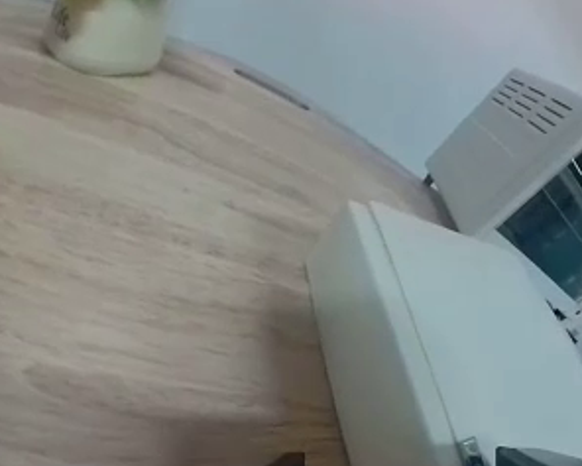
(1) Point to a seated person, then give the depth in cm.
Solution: I'd need a view that shows the seated person, and this one doesn't.
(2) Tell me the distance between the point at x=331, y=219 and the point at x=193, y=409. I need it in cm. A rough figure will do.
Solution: 19cm
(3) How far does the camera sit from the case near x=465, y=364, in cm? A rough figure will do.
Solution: 9cm
